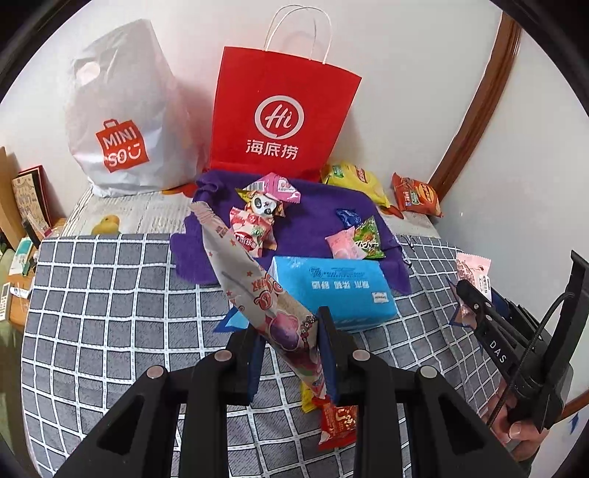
Prompt: Work out which of the long foil stick packet located at column 254, row 290 and the point at column 349, row 308 is closer to the camera.
A. the point at column 349, row 308
B. the long foil stick packet located at column 254, row 290
Response: B. the long foil stick packet located at column 254, row 290

Prompt: what is distance of the point at column 406, row 374 to the camera
A. 6.6 centimetres
B. 11.1 centimetres
C. 3.9 centimetres
D. 18.8 centimetres
Response: A. 6.6 centimetres

Prompt: The point at column 433, row 186 closer than the point at column 155, row 246?
A. Yes
B. No
Response: B. No

Prompt: What's the camera's distance to the point at column 174, row 253?
A. 12.1 centimetres
B. 26.4 centimetres
Response: B. 26.4 centimetres

Prompt: Compute the norm of the vector from the point at column 257, row 74 to the long foil stick packet located at column 254, row 290.
A. 34.3 centimetres
B. 13.7 centimetres
C. 54.1 centimetres
D. 21.7 centimetres
Response: A. 34.3 centimetres

Prompt: How far is the point at column 349, row 308 located from the point at column 433, row 186?
A. 64.3 centimetres
B. 32.3 centimetres
C. 16.2 centimetres
Response: A. 64.3 centimetres

Prompt: Depth estimate for the point at column 257, row 74, please.
A. 41.8 centimetres
B. 26.4 centimetres
Response: B. 26.4 centimetres

